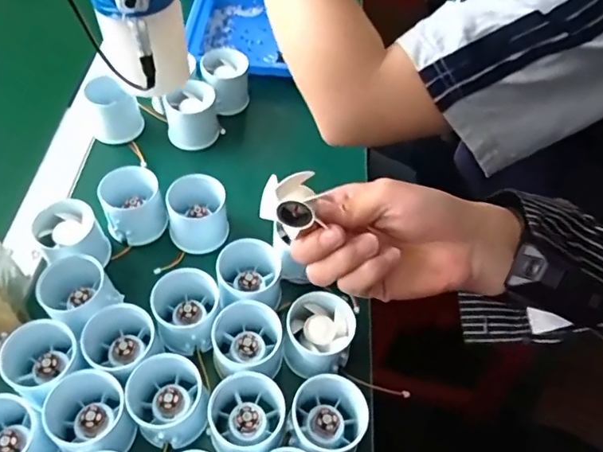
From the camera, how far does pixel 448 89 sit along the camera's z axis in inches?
14.89

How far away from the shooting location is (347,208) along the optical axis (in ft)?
1.104

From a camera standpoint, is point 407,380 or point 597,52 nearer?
point 597,52

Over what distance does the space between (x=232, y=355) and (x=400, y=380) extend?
0.708m

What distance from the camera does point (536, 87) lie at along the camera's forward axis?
1.288ft

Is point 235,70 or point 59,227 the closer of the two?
point 59,227

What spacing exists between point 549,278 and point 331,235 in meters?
0.134

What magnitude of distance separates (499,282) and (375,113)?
0.511 ft

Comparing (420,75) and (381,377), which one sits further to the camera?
(381,377)

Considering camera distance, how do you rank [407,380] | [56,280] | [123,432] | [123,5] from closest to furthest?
[123,5], [123,432], [56,280], [407,380]

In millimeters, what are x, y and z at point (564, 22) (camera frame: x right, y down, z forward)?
(185, -144, 364)

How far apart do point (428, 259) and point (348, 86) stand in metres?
0.146

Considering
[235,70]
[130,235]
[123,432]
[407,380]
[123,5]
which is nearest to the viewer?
[123,5]

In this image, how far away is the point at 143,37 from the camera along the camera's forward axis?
301 mm

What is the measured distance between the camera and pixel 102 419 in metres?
0.349

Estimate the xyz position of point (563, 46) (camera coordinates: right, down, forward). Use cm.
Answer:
(18.5, -12.7, 36.5)

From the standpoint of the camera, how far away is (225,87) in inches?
21.65

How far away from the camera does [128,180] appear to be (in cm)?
45.4

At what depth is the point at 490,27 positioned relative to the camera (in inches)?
14.57

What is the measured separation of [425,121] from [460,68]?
0.045 m

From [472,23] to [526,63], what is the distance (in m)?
0.048

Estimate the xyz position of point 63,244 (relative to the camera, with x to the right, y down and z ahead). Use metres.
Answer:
(-0.202, 0.016, 0.415)

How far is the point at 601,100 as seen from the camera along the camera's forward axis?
1.389 ft
